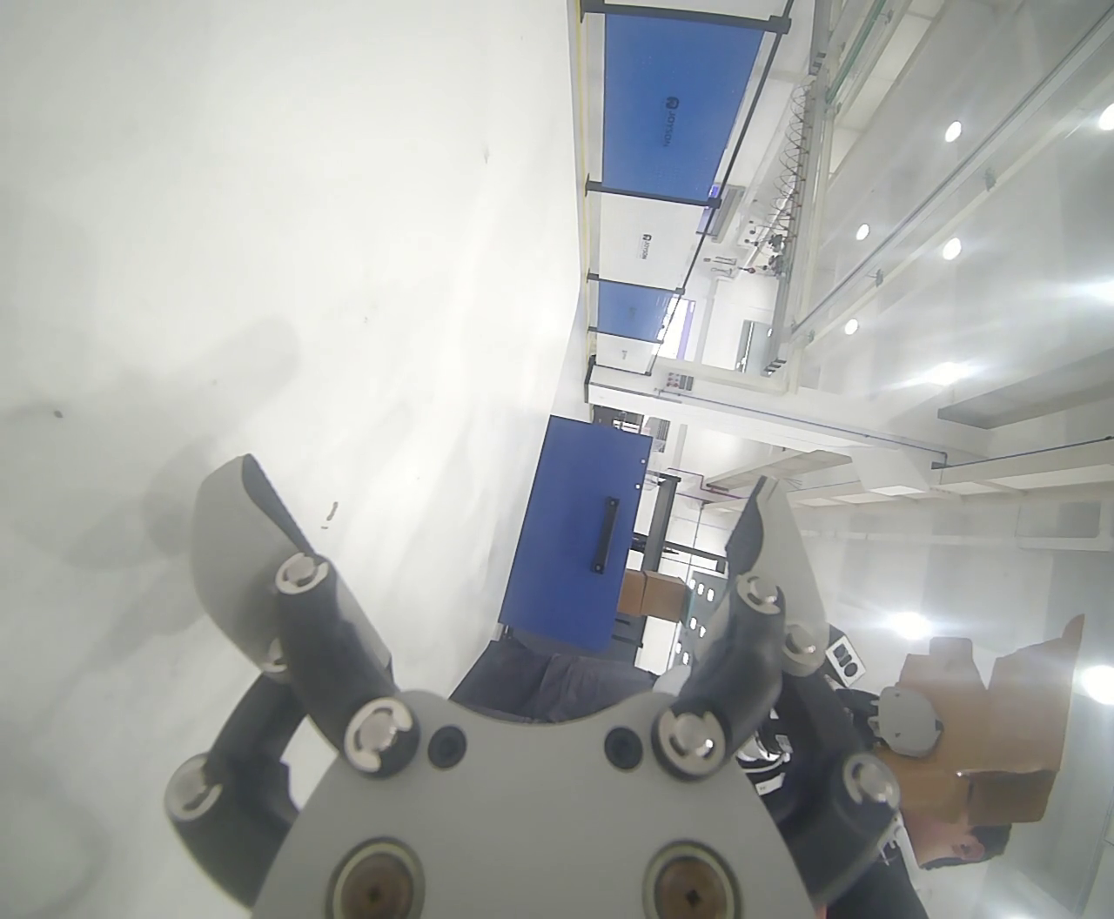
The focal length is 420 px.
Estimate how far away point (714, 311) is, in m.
6.508
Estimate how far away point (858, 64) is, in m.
4.241
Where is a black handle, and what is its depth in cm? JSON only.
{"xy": [613, 502], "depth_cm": 77.0}
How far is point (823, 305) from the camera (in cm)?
557.7
